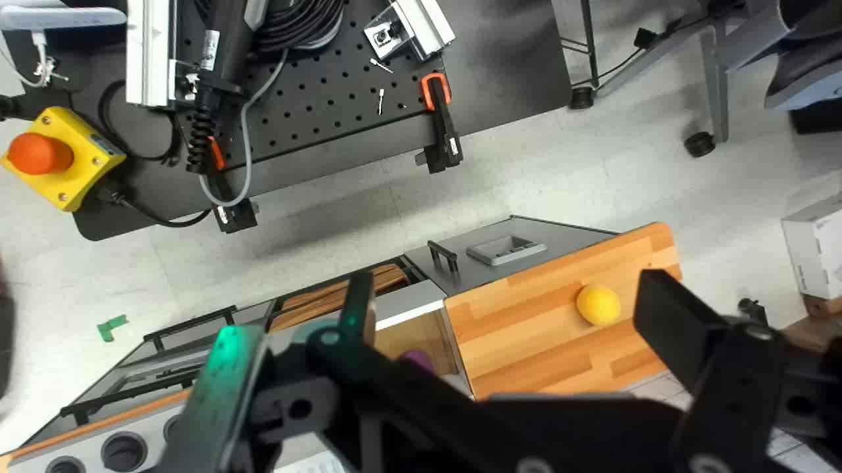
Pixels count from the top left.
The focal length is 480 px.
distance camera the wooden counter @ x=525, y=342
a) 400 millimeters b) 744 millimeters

b)

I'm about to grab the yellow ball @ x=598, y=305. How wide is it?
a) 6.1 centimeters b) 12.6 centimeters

a)

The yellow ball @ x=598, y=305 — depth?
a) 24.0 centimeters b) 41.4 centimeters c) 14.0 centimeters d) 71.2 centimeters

d)

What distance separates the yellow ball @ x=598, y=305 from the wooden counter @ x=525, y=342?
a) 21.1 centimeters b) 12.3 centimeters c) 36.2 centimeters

b)

